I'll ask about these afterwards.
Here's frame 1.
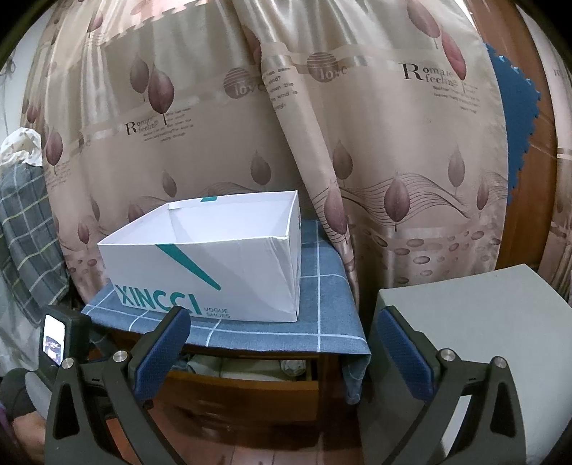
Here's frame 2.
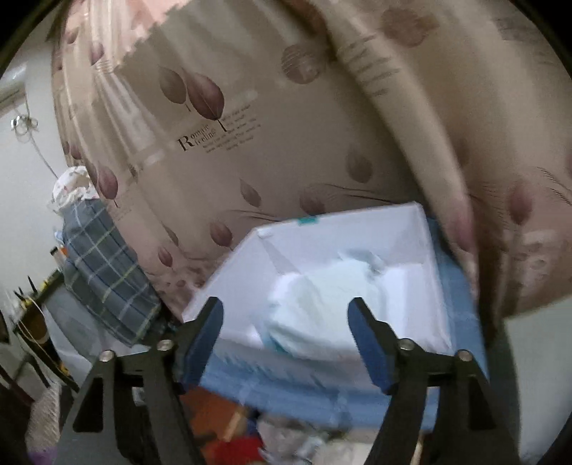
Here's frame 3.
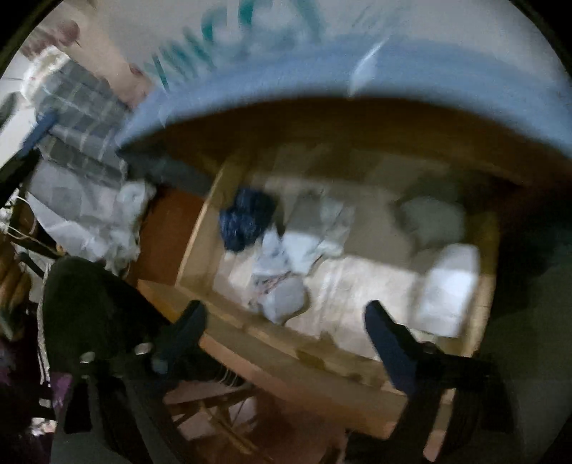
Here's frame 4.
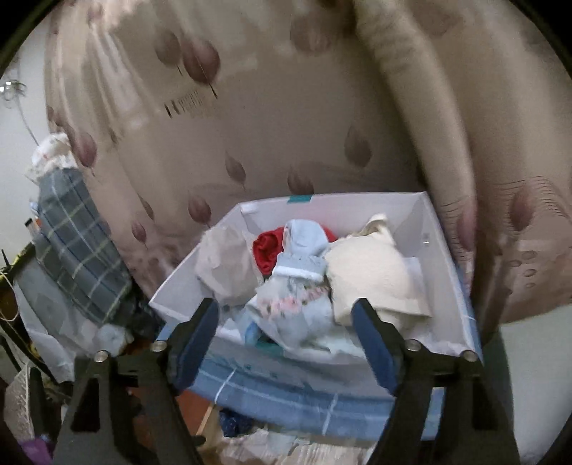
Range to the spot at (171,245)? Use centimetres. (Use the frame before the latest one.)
88.2 cm
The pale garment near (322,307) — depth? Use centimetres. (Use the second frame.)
35.0 cm
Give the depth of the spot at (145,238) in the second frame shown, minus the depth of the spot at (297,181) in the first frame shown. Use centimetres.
12.0 cm
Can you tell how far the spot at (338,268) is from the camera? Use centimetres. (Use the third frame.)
25.9 cm
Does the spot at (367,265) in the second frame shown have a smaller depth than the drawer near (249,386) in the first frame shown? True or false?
false
